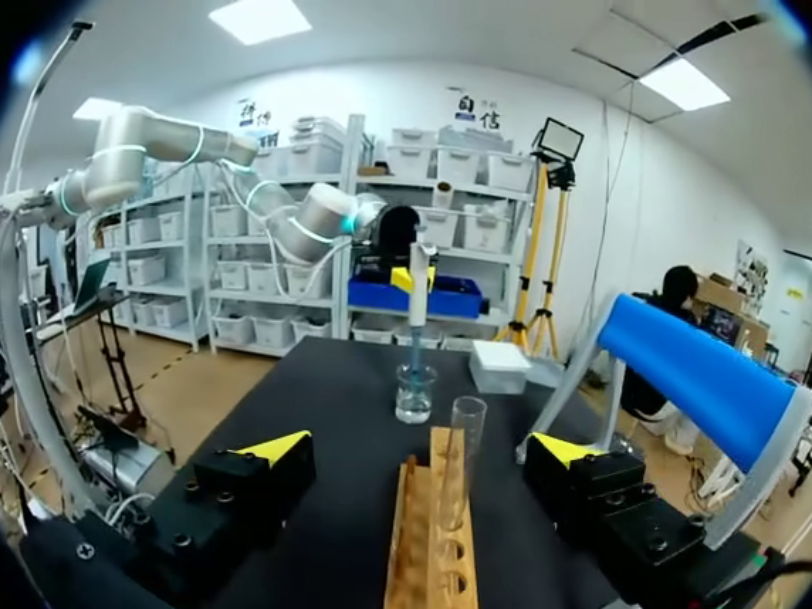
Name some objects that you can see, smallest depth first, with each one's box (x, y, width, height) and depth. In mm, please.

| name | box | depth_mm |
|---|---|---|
| glass beaker | [439, 396, 48, 135] | 174 |
| glass beaker | [395, 365, 42, 59] | 456 |
| white storage bin | [470, 341, 61, 54] | 570 |
| white storage bin | [488, 152, 46, 40] | 1613 |
| white storage bin | [287, 135, 55, 42] | 1635 |
| white storage bin | [392, 128, 45, 20] | 1646 |
| white storage bin | [437, 148, 47, 37] | 1652 |
| white storage bin | [416, 207, 45, 41] | 1677 |
| white storage bin | [388, 145, 45, 35] | 1697 |
| white storage bin | [464, 206, 46, 47] | 1732 |
| white storage bin | [212, 206, 35, 31] | 1757 |
| white storage bin | [284, 264, 47, 36] | 1870 |
| white storage bin | [216, 261, 31, 30] | 1960 |
| white storage bin | [212, 317, 42, 28] | 1983 |
| white storage bin | [352, 315, 43, 30] | 2127 |
| white storage bin | [152, 298, 37, 30] | 2140 |

